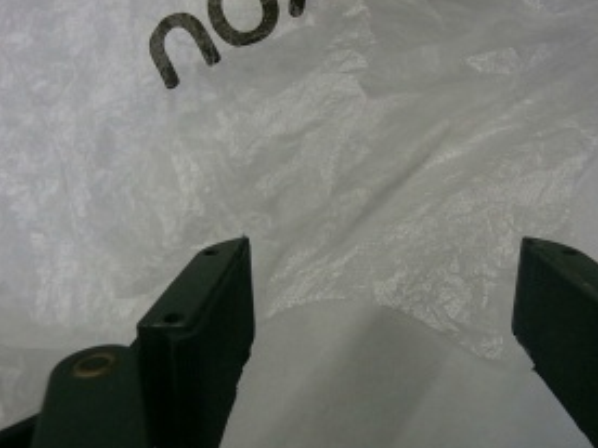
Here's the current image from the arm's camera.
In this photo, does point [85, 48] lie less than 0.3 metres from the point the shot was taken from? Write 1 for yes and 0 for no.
1
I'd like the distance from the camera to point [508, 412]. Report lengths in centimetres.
The depth is 12.4 centimetres.
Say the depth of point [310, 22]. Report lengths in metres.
It's 0.199 metres away.
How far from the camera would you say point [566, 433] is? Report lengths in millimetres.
It's roughly 119 millimetres from the lens.
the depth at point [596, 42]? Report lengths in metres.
I'd say 0.168 metres.
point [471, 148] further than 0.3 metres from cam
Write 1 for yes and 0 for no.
0
